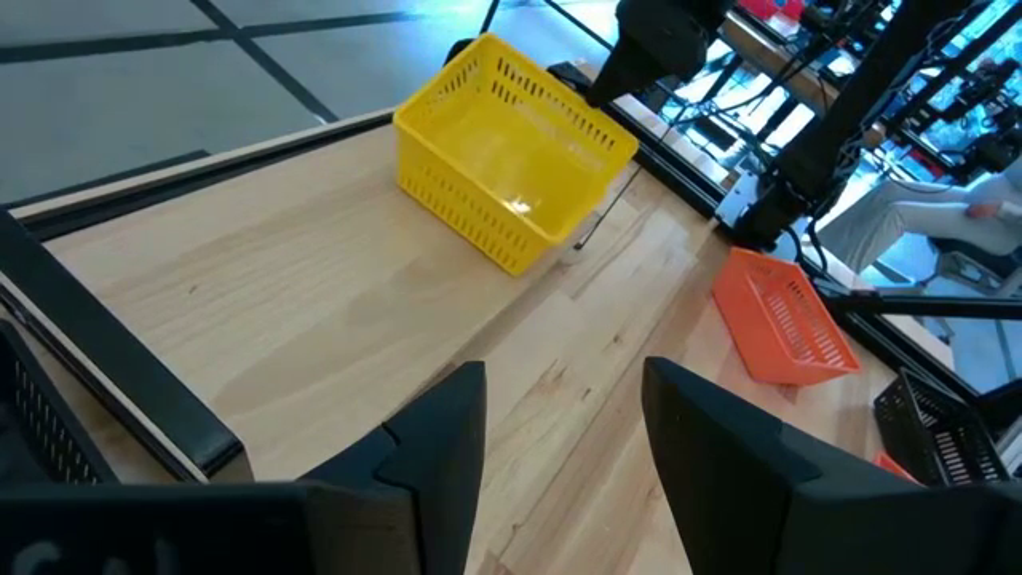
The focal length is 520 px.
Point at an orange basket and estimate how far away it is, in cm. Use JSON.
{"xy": [786, 301], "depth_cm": 61.9}
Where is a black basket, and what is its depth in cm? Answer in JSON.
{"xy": [48, 448], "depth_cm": 23.7}
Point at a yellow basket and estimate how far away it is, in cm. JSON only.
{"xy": [513, 157], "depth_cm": 50.3}
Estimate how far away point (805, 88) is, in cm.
159.8
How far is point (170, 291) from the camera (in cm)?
29.0
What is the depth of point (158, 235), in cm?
30.8
